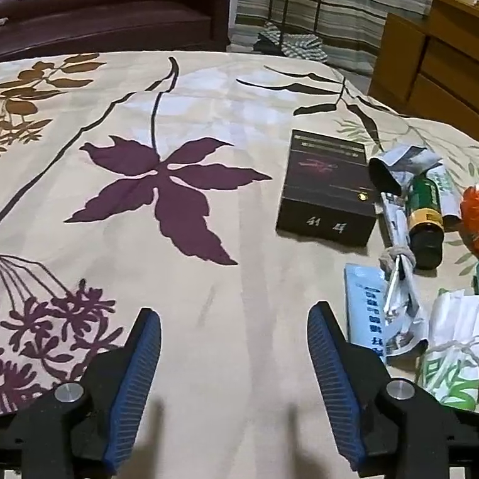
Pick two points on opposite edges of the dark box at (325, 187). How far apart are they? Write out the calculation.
Real size ≈ 5.5 cm
Endpoints: (284, 181), (375, 196)
Size in pixels = sqrt((375 - 284)^2 + (196 - 181)^2) = 92 px
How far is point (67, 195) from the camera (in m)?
0.223
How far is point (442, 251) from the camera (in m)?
0.205
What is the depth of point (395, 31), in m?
1.588
